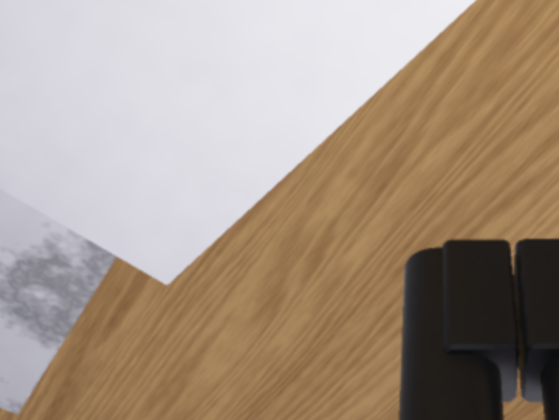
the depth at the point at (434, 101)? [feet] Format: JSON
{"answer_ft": 4.8}
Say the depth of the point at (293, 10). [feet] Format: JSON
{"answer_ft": 2.0}
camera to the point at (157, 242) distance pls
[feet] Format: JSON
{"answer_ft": 2.5}
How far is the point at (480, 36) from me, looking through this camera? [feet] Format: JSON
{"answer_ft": 4.5}
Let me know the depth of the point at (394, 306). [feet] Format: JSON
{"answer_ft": 6.0}
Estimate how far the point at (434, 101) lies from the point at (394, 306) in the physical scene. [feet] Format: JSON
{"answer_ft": 1.6}
